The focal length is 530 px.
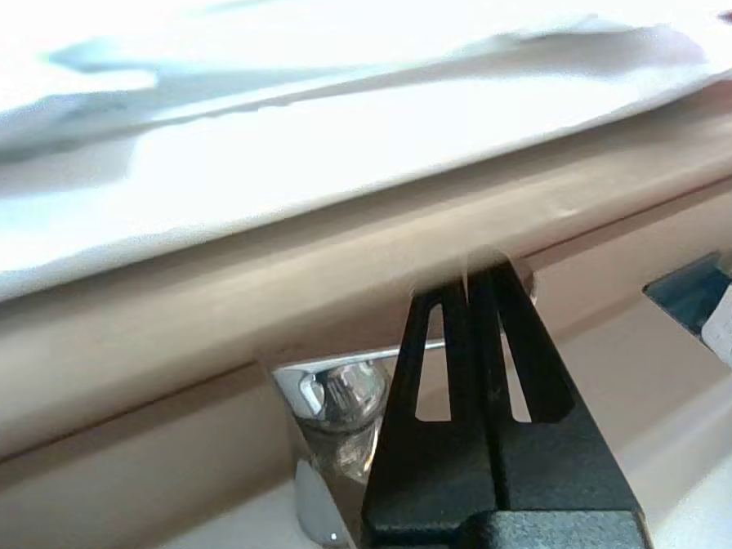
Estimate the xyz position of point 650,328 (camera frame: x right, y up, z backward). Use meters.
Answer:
(0.223, -0.043, -0.394)

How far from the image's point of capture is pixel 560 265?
1.126 ft

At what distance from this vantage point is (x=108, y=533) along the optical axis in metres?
0.288

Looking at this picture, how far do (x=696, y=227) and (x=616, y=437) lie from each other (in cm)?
18.8

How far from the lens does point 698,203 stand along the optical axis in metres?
0.381

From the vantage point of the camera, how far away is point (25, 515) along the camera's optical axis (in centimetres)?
25.7

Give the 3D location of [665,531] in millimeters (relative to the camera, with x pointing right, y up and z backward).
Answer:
(220, -189, -363)

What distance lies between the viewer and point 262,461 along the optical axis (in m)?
0.316

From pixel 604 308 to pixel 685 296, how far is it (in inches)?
3.43

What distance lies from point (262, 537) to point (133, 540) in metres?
0.069

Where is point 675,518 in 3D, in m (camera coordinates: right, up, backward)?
(0.227, -0.180, -0.363)

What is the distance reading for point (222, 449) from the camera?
0.294 metres

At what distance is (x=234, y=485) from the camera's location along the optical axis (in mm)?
316

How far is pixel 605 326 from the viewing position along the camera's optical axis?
399mm

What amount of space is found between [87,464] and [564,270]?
29.5 centimetres

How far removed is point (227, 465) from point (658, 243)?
1.118 ft

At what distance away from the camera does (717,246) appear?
437 mm

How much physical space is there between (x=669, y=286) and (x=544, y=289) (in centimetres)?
15.2
